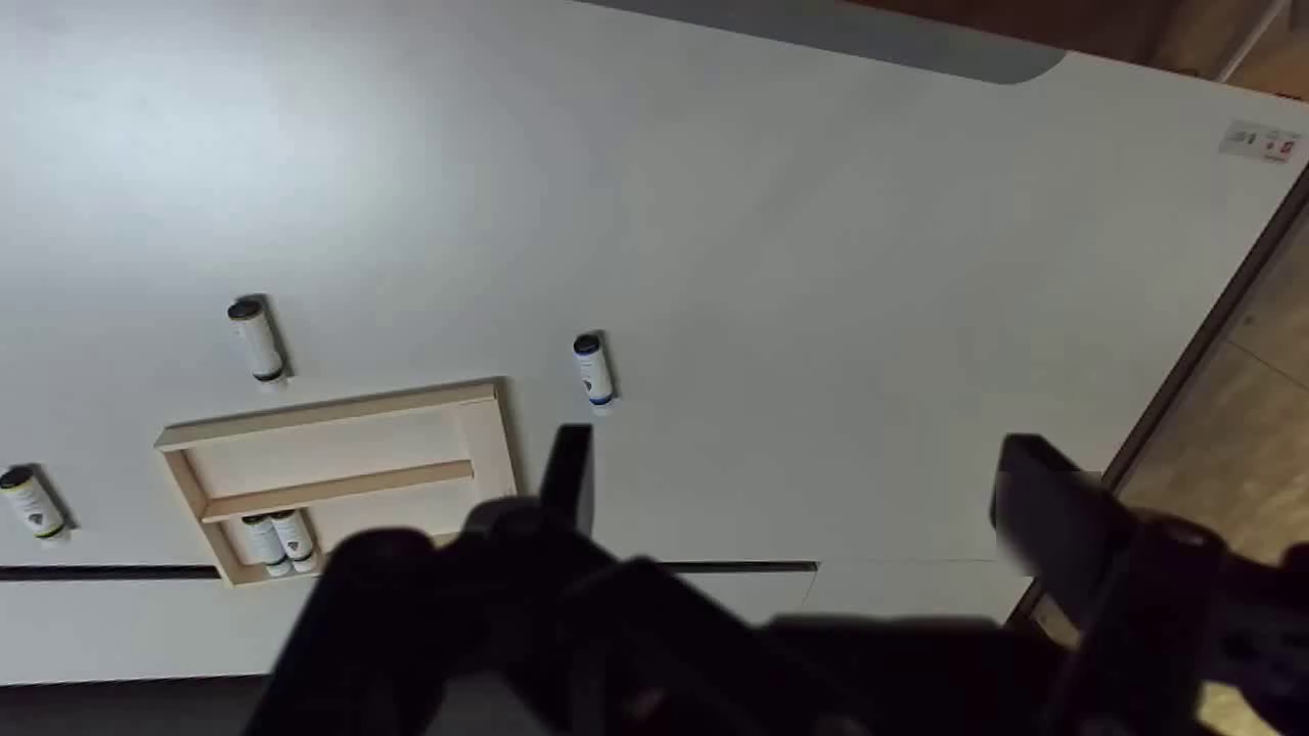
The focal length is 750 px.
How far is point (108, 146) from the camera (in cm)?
51.4
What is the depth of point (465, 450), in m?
0.72
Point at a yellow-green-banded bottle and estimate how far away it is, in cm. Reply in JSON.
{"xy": [33, 504], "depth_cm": 64.3}
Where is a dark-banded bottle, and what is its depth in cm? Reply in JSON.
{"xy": [257, 340], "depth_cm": 60.1}
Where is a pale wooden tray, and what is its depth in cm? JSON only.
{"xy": [327, 412], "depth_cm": 66.3}
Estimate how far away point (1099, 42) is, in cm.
63.8
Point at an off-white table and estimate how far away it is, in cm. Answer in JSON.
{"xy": [818, 257], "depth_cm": 68.6}
